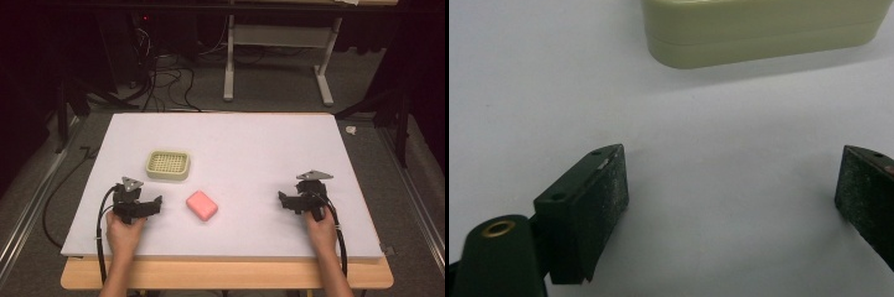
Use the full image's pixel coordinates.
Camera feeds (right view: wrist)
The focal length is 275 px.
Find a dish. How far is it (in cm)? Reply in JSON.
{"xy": [764, 32], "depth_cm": 12.3}
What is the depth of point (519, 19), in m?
0.152
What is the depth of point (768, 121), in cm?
11.8
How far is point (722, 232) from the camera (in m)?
0.096
